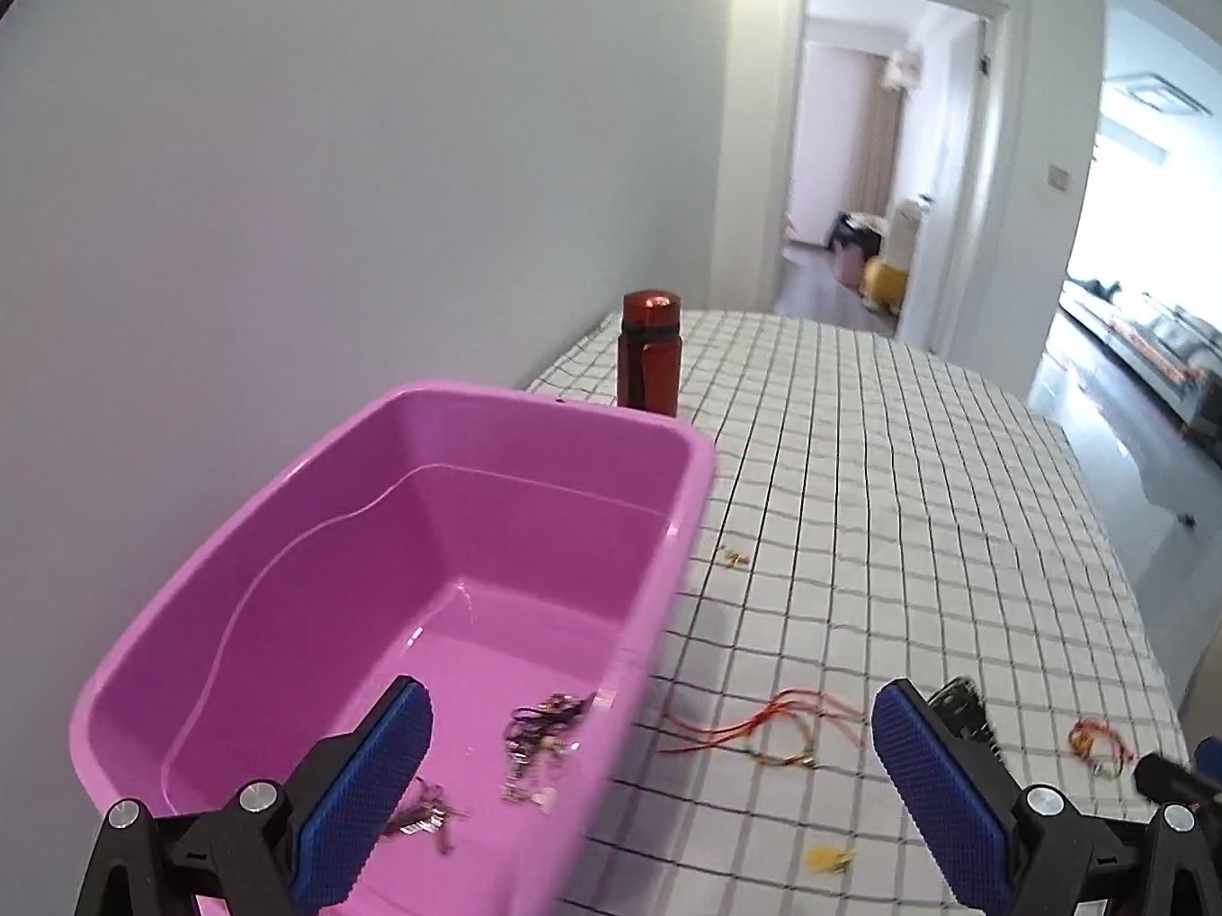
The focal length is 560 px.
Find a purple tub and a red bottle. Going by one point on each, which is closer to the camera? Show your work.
Purple tub: pixel (485, 545), depth: about 44.3 cm
Red bottle: pixel (650, 346), depth: about 57.2 cm
Comparison: 44.3 < 57.2
Closer: purple tub
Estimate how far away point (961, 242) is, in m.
1.805
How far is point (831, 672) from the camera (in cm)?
42.6
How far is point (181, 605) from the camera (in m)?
0.212
